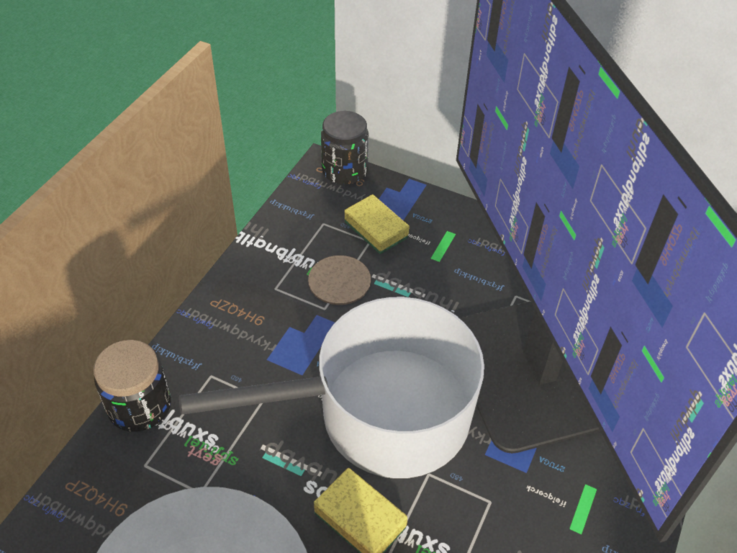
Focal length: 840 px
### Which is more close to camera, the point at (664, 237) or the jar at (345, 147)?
The point at (664, 237) sits closer.

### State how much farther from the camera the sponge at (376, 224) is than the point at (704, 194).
Around 0.619m, I think.

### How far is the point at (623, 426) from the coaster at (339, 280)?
It's about 0.498m.

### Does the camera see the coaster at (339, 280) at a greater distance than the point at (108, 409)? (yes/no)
yes

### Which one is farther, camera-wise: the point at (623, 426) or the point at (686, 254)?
The point at (623, 426) is further.

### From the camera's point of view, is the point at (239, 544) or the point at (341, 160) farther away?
That would be the point at (341, 160).

